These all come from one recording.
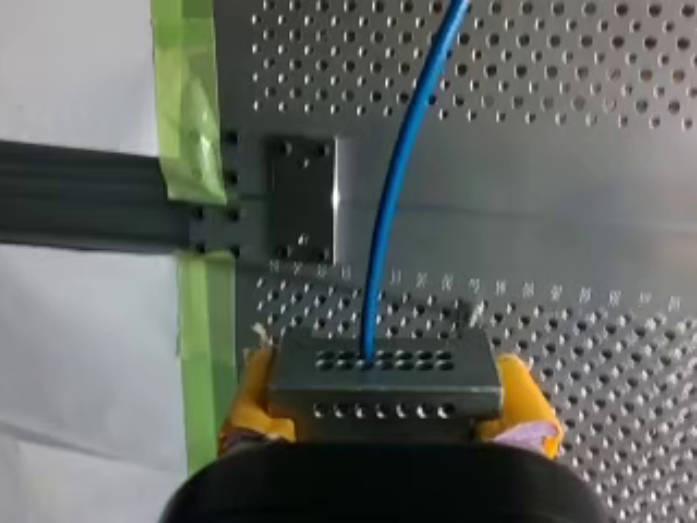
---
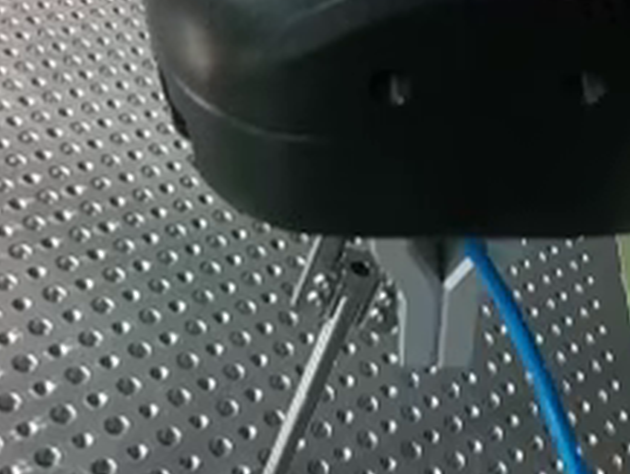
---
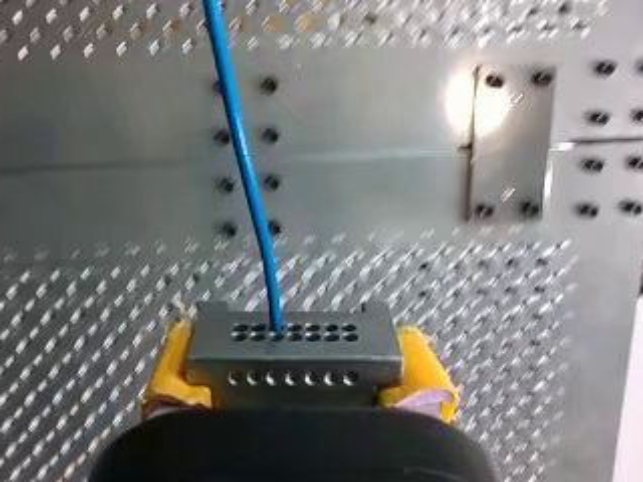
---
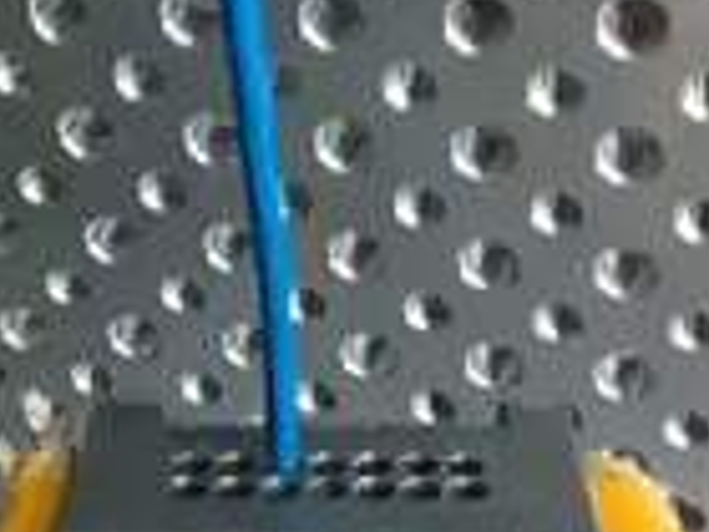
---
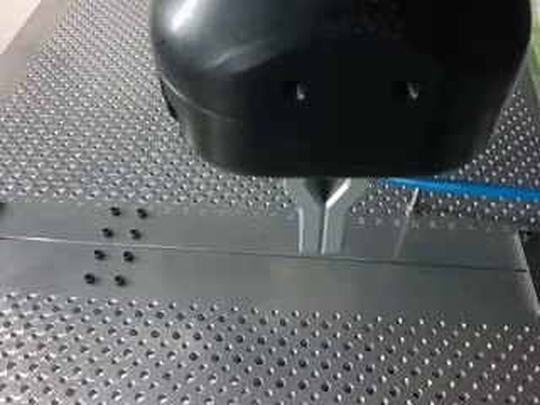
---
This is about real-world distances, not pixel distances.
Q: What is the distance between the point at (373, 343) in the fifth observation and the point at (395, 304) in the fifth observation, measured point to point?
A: 5.0 centimeters
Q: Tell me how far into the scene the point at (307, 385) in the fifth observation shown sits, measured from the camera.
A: 44.7 centimeters
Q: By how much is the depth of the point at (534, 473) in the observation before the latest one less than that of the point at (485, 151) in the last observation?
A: 53.0 centimeters
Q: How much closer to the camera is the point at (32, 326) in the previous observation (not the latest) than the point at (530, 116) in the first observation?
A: 19.2 centimeters
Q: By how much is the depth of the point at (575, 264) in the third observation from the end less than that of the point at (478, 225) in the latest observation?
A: 13.8 centimeters
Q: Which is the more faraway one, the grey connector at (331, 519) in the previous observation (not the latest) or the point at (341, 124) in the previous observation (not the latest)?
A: The point at (341, 124) in the previous observation (not the latest)
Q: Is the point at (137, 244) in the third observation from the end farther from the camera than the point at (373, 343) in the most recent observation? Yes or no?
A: No
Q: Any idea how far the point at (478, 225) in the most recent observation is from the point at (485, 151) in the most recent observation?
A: 13.0 centimeters
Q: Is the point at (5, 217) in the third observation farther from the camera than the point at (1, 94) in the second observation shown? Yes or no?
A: No
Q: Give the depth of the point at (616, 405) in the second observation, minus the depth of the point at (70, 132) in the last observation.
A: -25.0 centimeters
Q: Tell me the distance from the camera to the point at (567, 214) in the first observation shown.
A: 45.9 centimeters
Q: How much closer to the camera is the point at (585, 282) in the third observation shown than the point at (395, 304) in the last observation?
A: 6.7 centimeters
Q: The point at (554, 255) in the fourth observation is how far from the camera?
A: 22.5 centimeters
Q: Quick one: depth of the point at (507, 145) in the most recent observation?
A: 65.5 centimeters
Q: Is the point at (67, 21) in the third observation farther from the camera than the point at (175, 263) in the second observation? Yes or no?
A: No
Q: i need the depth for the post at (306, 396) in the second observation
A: 28.8 centimeters
